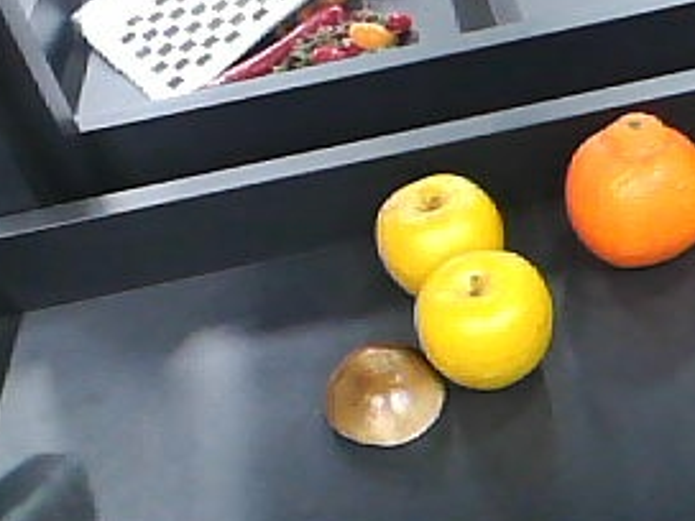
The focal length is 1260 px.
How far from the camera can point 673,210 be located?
0.74 meters

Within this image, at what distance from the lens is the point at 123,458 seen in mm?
780

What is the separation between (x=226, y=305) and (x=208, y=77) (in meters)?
0.26

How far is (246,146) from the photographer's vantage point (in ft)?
3.11

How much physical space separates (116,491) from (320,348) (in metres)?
0.15

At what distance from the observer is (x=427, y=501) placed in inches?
27.50

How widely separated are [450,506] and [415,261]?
157mm

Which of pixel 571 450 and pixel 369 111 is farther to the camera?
pixel 369 111

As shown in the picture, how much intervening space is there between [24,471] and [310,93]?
0.82m

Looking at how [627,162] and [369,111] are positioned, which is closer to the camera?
[627,162]

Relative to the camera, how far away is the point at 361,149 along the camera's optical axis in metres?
0.84

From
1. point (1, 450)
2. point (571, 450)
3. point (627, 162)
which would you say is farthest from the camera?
point (1, 450)

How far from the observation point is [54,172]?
0.90 m

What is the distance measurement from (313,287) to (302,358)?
66 millimetres

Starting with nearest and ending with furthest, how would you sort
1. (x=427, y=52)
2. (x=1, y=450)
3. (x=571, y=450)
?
(x=571, y=450)
(x=1, y=450)
(x=427, y=52)

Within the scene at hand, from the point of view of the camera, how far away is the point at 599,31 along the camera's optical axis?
89.1 cm

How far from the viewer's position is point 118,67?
110.9 cm

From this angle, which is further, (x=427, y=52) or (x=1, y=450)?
(x=427, y=52)

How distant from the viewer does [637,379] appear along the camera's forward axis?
722mm

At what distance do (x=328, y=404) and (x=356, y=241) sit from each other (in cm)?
15.9

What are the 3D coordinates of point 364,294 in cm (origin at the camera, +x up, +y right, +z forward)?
(-2.3, 1.1, 83.6)

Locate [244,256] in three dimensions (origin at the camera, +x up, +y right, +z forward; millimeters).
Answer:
(3, -70, 885)

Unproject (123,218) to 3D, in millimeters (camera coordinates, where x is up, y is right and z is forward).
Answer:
(28, -146, 860)
